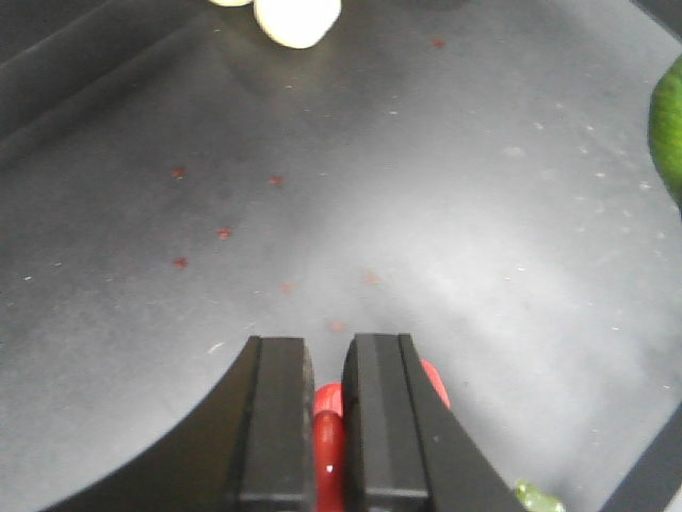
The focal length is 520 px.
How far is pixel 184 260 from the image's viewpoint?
0.485 m

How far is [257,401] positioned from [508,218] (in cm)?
48.6

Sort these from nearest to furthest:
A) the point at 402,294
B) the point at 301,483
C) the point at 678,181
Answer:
1. the point at 301,483
2. the point at 678,181
3. the point at 402,294

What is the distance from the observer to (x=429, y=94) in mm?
571

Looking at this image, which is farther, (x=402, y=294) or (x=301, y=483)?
(x=402, y=294)

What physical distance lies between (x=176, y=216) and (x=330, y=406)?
414 millimetres

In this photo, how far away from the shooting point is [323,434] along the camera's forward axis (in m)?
0.100

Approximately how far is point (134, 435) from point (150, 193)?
215mm

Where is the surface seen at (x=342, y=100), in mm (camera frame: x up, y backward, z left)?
(140, -558, -16)

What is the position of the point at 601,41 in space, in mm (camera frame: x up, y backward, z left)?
(223, -616, -319)

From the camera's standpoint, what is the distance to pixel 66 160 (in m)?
0.506

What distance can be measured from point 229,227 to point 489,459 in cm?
31.0

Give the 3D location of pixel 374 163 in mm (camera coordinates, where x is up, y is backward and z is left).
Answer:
(70, -537, -48)

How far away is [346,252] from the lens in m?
0.502

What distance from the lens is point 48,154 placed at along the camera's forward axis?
50.6 centimetres

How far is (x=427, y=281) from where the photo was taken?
1.644 feet

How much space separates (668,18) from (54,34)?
69.0 centimetres

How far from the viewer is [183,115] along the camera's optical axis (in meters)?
0.534

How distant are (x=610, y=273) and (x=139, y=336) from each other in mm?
450

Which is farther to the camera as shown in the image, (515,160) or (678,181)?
(515,160)

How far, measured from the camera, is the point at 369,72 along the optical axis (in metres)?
0.573

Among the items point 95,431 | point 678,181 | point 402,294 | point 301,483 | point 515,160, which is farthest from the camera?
point 515,160

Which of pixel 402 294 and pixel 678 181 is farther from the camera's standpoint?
pixel 402 294
